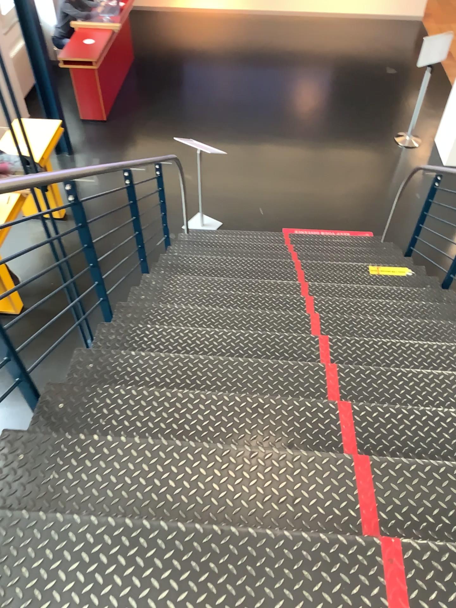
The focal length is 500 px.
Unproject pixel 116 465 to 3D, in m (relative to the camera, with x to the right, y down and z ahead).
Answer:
(-0.34, 0.51, 1.53)

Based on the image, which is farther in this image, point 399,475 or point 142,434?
point 142,434

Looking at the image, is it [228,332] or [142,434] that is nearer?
[142,434]

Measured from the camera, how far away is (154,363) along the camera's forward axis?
2229 millimetres

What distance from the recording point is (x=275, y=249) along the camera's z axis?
15.0 ft

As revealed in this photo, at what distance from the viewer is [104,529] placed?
1.24m

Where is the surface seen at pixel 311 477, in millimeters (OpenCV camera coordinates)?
(251, 537, 1503)

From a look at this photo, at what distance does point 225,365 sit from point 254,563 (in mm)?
1083

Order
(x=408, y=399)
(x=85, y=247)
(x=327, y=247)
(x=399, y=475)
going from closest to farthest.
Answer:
(x=399, y=475)
(x=408, y=399)
(x=85, y=247)
(x=327, y=247)

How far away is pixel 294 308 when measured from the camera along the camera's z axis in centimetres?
300

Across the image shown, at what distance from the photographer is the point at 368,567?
1190mm

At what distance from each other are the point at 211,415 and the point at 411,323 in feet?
5.01

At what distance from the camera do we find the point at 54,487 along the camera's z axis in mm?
1444

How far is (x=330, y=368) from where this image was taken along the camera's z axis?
82.4 inches

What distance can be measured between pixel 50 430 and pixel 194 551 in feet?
2.34

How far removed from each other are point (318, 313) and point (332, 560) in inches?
73.6

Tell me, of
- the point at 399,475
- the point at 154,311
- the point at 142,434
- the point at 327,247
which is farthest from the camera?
the point at 327,247

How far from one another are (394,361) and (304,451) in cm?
92

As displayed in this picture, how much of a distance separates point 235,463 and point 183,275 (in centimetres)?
224

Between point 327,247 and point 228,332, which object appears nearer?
point 228,332

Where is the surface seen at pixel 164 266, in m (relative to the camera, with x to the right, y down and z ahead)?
(-0.49, -0.25, 3.94)

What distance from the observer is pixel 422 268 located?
13.2 feet

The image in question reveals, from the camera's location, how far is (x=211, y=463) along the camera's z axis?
1551 mm
